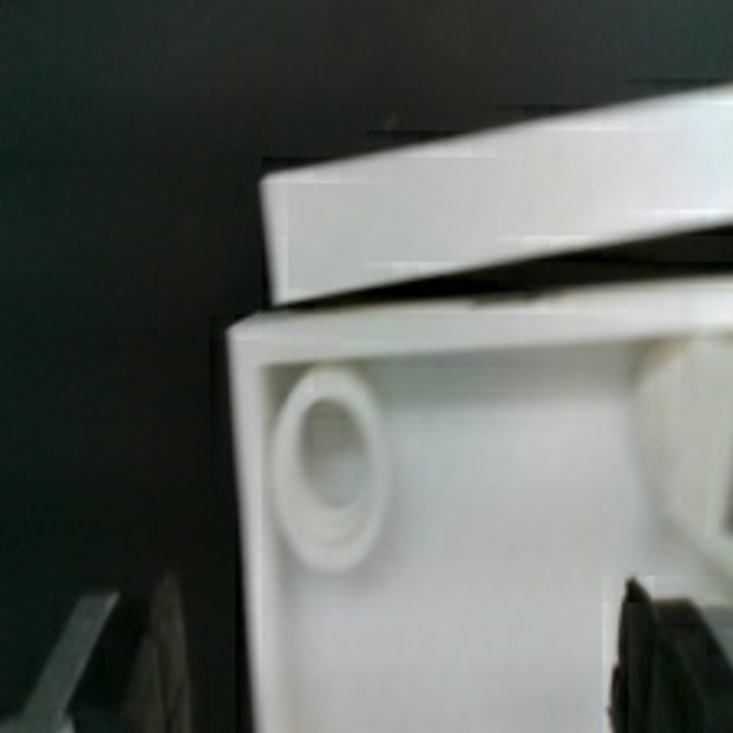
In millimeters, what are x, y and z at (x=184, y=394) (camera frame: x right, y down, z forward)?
(-63, 6, 174)

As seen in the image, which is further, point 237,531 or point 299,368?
point 237,531

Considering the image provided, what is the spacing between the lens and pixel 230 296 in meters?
0.172

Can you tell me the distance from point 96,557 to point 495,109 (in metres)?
0.159

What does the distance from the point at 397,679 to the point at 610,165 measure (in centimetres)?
11.4

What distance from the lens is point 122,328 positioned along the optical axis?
17.3 cm

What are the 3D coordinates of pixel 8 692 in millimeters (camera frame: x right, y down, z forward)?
(-127, 65, 180)

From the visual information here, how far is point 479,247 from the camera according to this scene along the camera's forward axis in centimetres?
14.4

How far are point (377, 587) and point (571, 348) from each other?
7.9cm

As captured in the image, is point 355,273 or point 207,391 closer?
point 355,273

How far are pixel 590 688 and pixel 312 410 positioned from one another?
0.362 ft

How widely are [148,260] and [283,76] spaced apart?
0.183ft

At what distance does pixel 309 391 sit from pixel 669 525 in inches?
4.93

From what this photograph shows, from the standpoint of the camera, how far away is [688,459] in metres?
0.145

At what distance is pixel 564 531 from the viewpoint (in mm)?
176

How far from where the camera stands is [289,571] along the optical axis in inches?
6.88

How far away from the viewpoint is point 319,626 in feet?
0.584

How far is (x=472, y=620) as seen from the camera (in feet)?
0.584

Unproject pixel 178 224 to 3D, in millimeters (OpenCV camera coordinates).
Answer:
(-64, -25, 171)

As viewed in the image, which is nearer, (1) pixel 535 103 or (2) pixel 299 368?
(2) pixel 299 368

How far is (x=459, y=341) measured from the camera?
147 mm
